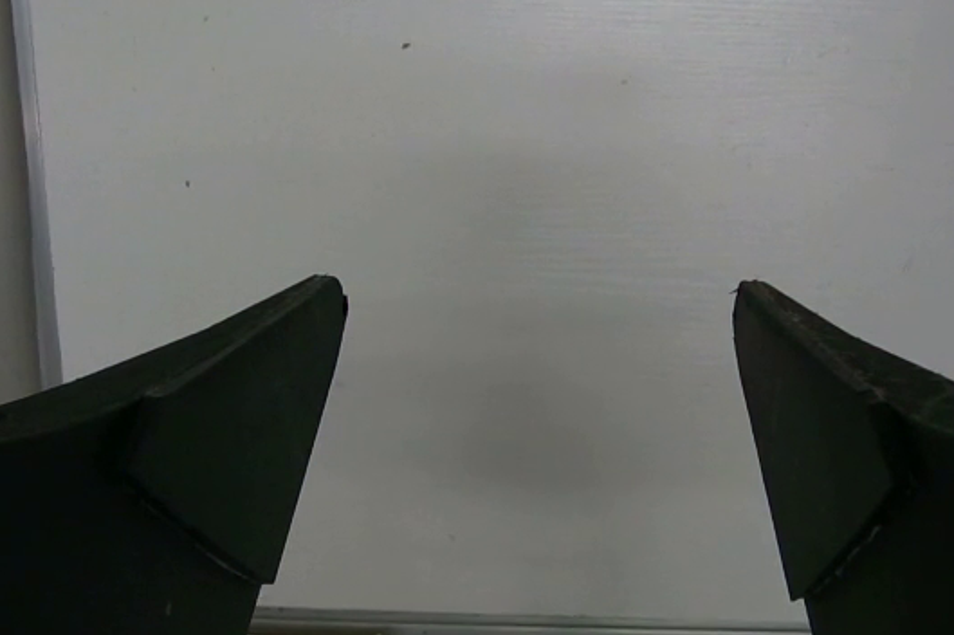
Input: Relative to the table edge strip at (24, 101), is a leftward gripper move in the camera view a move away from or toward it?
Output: Toward
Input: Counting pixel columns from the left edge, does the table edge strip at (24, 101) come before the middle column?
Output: Yes
